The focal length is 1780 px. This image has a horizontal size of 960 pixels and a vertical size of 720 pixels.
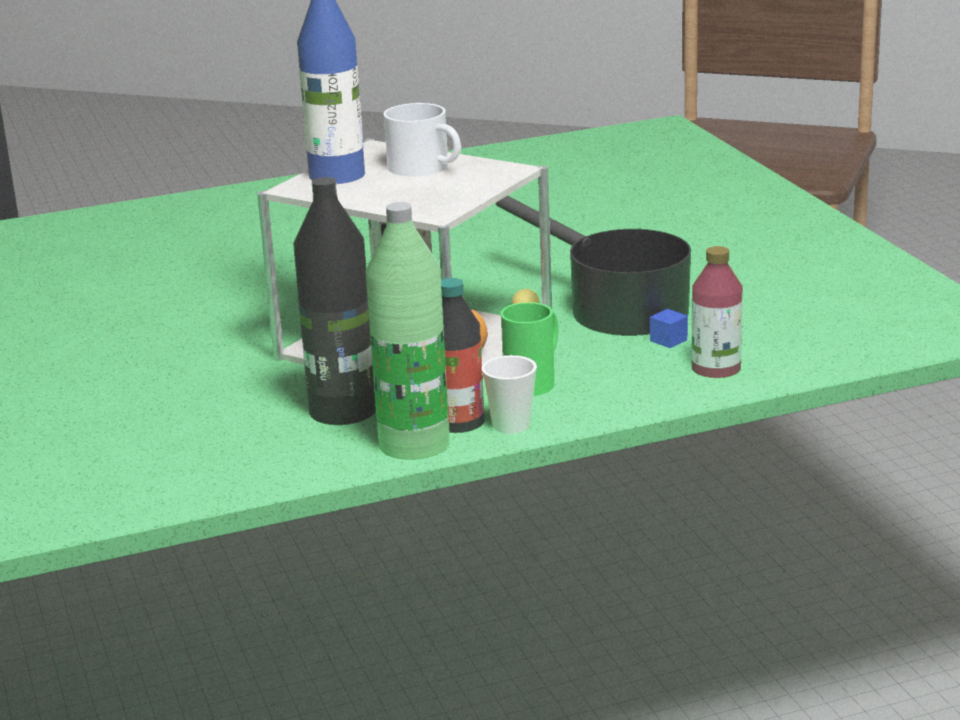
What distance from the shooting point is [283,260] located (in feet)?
9.12

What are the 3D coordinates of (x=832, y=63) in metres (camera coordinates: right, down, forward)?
(0.745, -0.627, 3.766)

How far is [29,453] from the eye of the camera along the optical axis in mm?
2224

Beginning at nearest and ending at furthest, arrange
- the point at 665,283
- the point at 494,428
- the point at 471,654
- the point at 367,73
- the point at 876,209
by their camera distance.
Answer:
1. the point at 494,428
2. the point at 665,283
3. the point at 471,654
4. the point at 876,209
5. the point at 367,73

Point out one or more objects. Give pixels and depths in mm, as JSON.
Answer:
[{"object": "mug", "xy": [532, 339], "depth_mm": 2275}]

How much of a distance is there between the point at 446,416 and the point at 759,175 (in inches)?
42.61

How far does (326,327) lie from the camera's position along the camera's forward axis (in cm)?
220.0

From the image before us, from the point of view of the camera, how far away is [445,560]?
10.394ft

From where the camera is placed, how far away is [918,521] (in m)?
3.22

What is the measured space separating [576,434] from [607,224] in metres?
0.73

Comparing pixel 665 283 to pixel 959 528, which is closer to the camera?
pixel 665 283

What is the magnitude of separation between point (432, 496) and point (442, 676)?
0.59 m

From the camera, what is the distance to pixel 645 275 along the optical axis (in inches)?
95.54

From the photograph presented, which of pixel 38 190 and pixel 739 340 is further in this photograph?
pixel 38 190

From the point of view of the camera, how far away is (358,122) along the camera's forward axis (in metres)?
2.35

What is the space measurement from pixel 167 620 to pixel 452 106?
2831 mm

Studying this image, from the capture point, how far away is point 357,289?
2195 mm

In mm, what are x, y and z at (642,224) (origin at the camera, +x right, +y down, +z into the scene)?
(260, -217, 2855)
